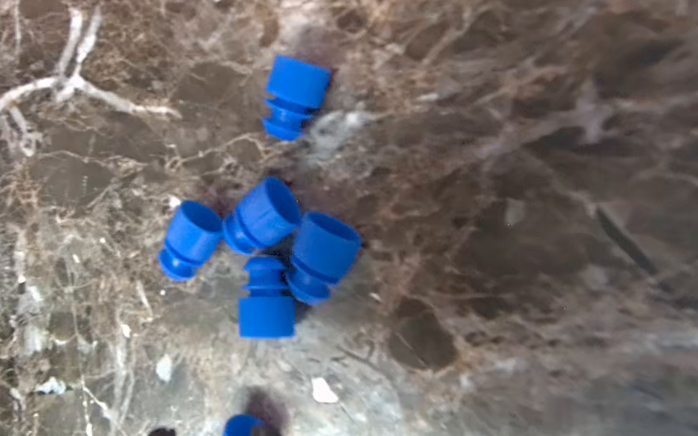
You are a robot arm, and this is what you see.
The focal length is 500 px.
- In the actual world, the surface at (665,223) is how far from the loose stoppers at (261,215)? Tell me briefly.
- The distance from the surface at (665,223) to the loose stoppers at (261,215) is 8.8 centimeters.
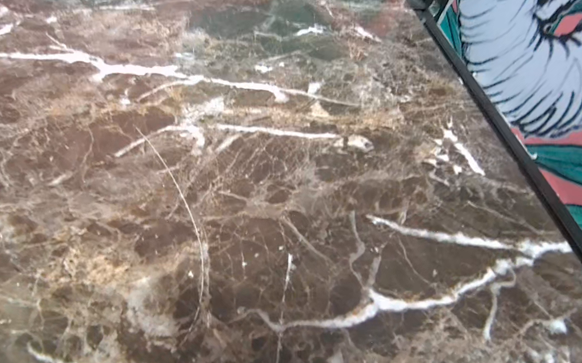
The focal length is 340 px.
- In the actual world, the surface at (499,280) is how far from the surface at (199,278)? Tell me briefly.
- The distance from the surface at (499,280) to the surface at (199,278) is 16.1 centimeters.
